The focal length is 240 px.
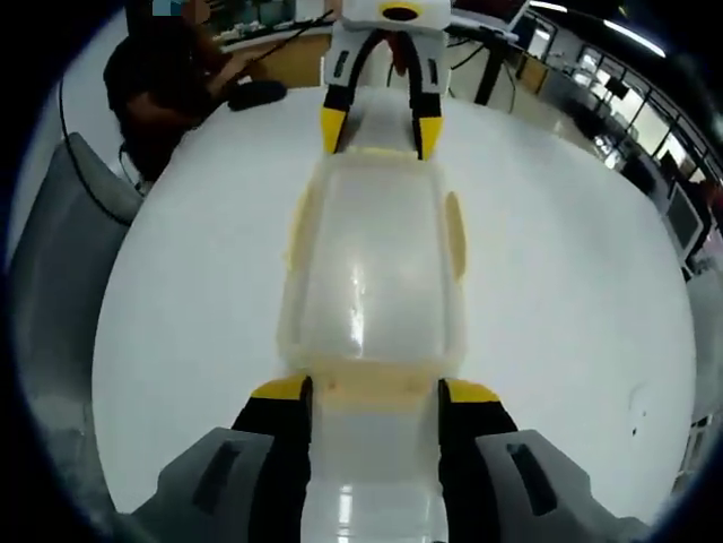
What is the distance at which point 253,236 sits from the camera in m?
0.164

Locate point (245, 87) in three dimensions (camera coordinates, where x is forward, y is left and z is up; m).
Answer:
(0.247, 0.195, 0.291)

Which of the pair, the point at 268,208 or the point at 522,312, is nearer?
the point at 522,312

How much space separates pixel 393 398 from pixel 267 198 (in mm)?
177

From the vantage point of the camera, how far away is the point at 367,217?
0.572 ft

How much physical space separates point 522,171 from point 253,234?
0.942 ft

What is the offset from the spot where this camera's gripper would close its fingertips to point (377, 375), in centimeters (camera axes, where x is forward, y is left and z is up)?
(0.1, 0.8, -0.1)

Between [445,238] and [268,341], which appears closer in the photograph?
[268,341]

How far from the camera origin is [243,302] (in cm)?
14.2

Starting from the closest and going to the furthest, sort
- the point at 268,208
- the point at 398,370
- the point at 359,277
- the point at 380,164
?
the point at 398,370
the point at 359,277
the point at 268,208
the point at 380,164

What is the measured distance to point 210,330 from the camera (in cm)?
13.2

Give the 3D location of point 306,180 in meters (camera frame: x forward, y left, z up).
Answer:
(0.190, 0.056, 0.081)

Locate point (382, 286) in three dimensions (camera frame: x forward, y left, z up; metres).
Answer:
(0.152, -0.007, -0.007)

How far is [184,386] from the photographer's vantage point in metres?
0.113

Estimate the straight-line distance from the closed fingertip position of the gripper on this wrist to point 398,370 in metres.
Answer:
0.005

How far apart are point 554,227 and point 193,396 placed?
1.106ft

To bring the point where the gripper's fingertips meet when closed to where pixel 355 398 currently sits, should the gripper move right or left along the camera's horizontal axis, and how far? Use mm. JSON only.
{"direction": "left", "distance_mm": 20}

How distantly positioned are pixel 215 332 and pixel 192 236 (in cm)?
9.1

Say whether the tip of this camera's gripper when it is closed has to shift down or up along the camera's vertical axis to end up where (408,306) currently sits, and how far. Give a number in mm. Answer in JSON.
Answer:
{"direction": "up", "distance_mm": 36}

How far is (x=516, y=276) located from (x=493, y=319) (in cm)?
4.4

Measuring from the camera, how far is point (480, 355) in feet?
0.444

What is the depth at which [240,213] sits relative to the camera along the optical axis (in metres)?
0.173

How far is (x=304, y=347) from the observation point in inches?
5.22

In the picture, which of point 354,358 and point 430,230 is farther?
point 430,230

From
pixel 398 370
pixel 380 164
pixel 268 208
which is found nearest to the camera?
pixel 398 370

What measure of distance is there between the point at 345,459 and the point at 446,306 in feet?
0.374

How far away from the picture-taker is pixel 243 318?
0.451 feet
